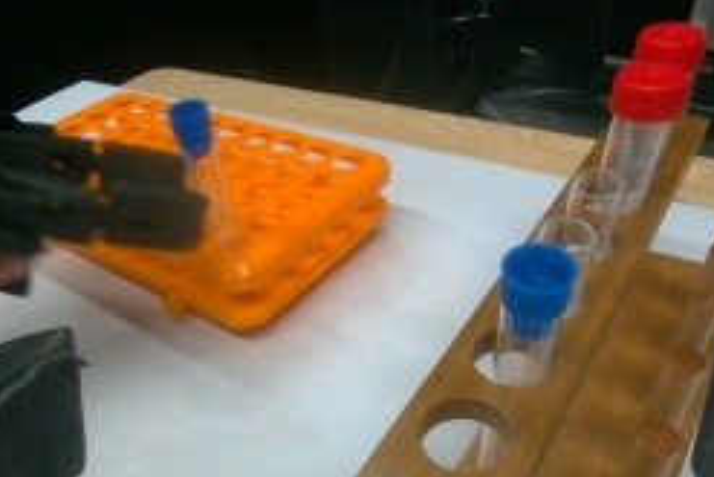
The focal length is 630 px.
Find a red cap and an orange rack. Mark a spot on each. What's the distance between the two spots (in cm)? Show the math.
Red cap: pixel (648, 96), depth ≈ 18.2 cm
Orange rack: pixel (307, 206), depth ≈ 31.2 cm
Gap in the image plane ≈ 10.3 cm
Depth gap = 31.2 - 18.2 = 13.0 cm
Total distance = √(gap in the image plane² + depth gap²) = √(10.3² + 13.0²) = 16.6 cm
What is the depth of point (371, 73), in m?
1.581
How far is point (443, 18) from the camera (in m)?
1.651
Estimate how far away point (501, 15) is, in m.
1.885
